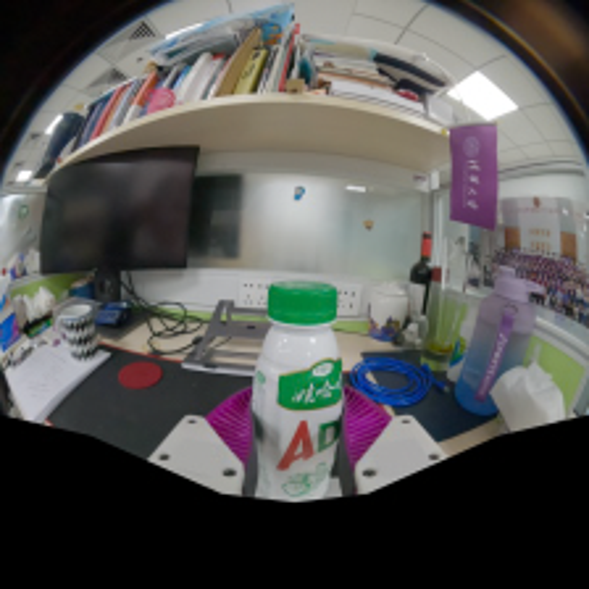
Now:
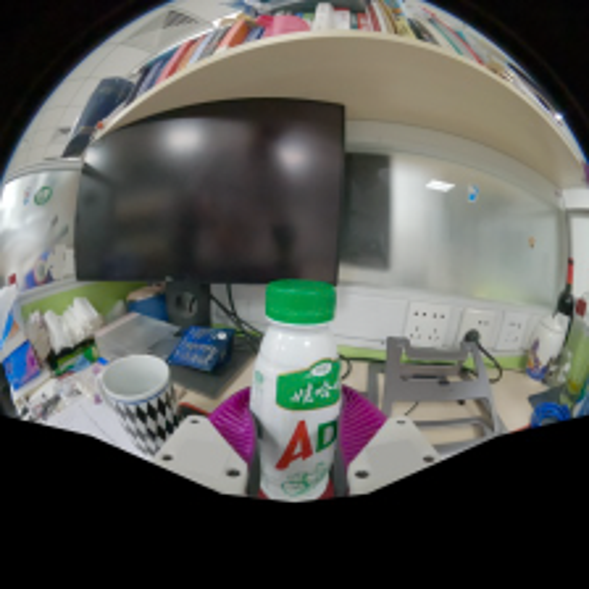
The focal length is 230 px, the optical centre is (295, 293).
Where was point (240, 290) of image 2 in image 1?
[138, 276]
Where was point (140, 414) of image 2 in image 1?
[76, 326]
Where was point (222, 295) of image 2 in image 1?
[126, 280]
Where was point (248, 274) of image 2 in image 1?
[136, 263]
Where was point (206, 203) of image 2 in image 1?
[115, 220]
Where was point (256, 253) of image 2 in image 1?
[140, 249]
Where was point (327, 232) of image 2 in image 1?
[180, 233]
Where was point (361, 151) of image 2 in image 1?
[215, 174]
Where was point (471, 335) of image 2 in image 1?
hidden
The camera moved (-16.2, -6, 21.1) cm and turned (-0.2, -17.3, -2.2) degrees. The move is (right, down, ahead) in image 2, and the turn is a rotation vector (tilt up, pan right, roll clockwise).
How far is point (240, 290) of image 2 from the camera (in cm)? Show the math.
In image 1: (138, 276)
Lens distortion: too large to triangulate
Depth by eye ≈ 45.2 cm
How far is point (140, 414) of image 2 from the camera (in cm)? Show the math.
In image 1: (76, 326)
Lens distortion: too large to triangulate
Depth by eye ≈ 14.3 cm
